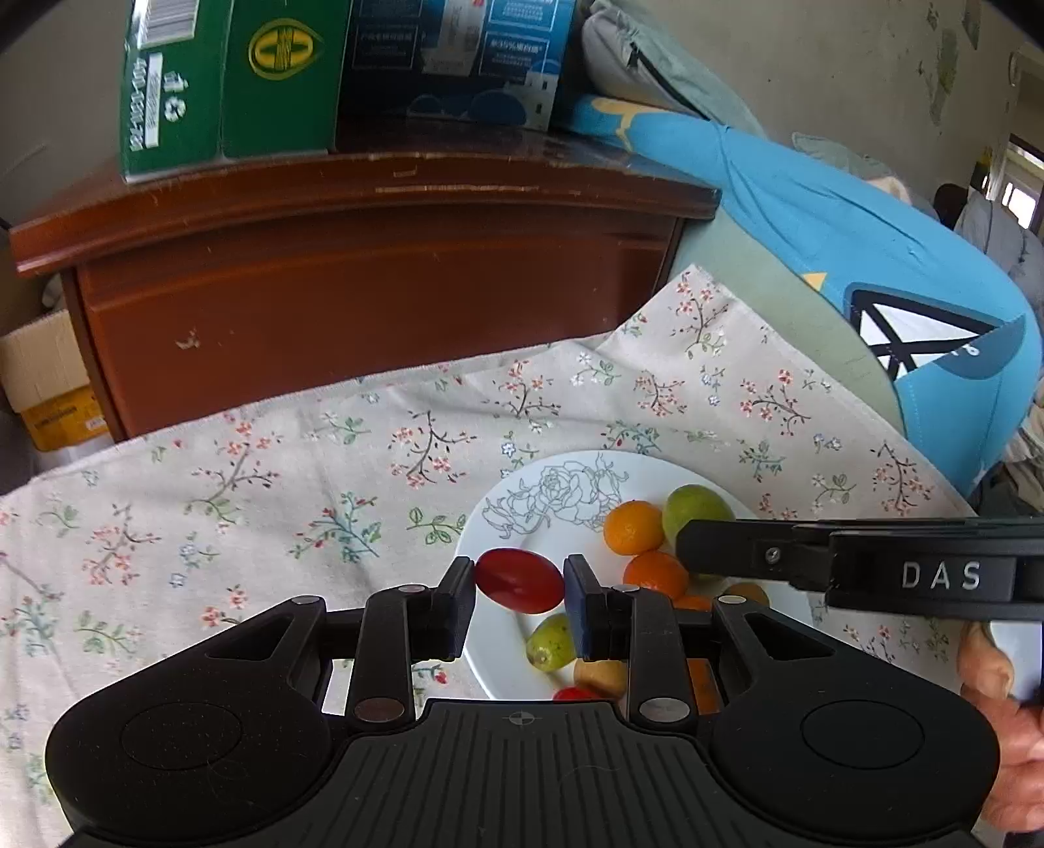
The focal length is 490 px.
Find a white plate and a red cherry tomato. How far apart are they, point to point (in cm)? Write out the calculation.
White plate: pixel (549, 511), depth ≈ 27.4 cm
Red cherry tomato: pixel (516, 578), depth ≈ 14.8 cm
Difference in the image plane ≈ 1.7 cm
Depth difference = 27.4 - 14.8 = 12.6 cm
Distance = sqrt(difference in the image plane^2 + depth difference^2) = sqrt(1.7^2 + 12.6^2) = 12.7 cm
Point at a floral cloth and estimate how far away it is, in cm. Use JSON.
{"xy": [342, 493], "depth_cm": 26.4}
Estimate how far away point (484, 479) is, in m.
0.291
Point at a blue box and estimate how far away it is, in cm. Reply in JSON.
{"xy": [465, 60], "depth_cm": 36.8}
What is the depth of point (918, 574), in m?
0.083
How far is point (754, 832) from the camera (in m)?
0.035
